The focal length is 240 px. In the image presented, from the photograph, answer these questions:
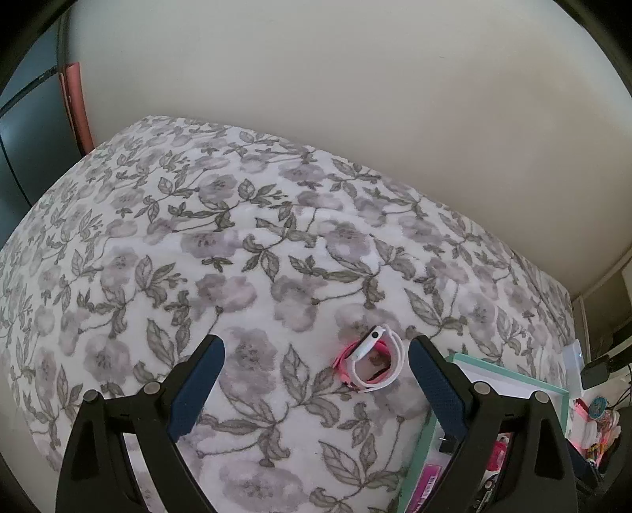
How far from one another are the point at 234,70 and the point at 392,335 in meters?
0.581

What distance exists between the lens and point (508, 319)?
26.1 centimetres

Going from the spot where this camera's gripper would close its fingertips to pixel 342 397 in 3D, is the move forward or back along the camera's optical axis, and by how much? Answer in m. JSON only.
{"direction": "forward", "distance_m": 0.074}

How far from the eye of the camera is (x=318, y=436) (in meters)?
0.182

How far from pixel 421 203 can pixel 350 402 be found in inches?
13.05

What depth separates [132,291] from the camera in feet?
0.738

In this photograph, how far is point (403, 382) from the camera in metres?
0.218

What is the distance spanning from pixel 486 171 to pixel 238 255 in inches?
17.37

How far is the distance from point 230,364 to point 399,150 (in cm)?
43.0

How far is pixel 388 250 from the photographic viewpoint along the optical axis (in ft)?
0.945

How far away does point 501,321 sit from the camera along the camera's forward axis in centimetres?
26.2

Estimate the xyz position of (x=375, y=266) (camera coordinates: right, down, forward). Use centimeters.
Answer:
(7.3, -0.6, 29.0)

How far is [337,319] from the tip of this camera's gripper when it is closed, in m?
0.120

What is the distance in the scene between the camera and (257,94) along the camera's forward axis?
0.404m

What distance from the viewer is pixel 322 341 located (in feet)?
0.765

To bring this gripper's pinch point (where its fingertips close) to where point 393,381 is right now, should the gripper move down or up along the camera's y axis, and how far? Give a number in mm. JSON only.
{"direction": "down", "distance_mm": 77}

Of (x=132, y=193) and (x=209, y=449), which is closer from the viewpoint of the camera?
(x=209, y=449)

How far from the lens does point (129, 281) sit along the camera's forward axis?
0.230 metres

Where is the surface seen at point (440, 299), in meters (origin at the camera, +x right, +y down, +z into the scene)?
(0.159, 0.036, 0.277)

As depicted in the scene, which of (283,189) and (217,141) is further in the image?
(217,141)

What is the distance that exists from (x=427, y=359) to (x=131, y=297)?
0.291 meters

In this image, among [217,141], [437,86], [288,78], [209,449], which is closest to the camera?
[209,449]

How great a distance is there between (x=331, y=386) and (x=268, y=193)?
26.9cm

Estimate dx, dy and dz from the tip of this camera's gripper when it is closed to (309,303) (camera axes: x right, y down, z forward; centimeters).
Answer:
(-0.5, -0.1, 12.3)

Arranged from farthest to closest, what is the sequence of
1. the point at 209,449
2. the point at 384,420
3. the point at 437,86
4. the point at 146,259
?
the point at 437,86
the point at 146,259
the point at 384,420
the point at 209,449

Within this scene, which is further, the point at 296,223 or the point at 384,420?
the point at 296,223

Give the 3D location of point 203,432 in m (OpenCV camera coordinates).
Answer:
(-0.101, 0.145, 0.166)
